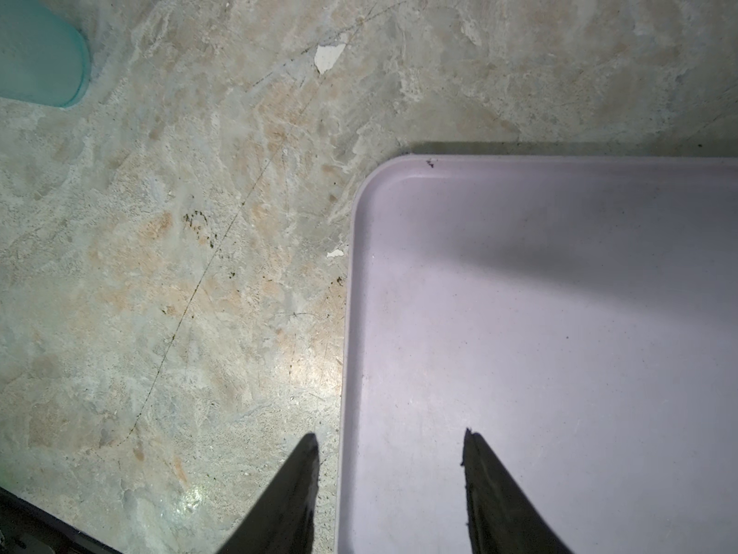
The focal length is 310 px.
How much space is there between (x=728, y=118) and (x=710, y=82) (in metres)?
0.018

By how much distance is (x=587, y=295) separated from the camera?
158 mm

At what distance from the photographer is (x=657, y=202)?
144 mm

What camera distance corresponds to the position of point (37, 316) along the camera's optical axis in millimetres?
292

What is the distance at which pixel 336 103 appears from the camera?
191 mm

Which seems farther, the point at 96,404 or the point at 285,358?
the point at 96,404

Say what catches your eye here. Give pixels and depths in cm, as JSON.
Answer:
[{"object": "lilac tray", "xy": [605, 336], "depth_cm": 15.7}]

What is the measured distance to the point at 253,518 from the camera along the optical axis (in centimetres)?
6.6

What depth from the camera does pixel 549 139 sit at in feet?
0.516

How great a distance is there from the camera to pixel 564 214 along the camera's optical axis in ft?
0.516

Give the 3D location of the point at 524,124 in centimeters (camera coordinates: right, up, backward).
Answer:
(8.3, 7.6, -16.1)

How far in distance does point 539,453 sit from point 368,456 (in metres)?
0.104

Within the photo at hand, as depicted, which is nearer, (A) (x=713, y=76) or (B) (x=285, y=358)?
(A) (x=713, y=76)

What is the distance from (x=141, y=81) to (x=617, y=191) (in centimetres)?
31.4

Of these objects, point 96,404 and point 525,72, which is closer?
point 525,72

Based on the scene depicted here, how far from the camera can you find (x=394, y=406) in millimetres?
197

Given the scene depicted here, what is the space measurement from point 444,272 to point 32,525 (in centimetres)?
43.9

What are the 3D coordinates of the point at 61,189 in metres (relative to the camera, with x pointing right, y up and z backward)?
(-0.247, 0.066, -0.268)
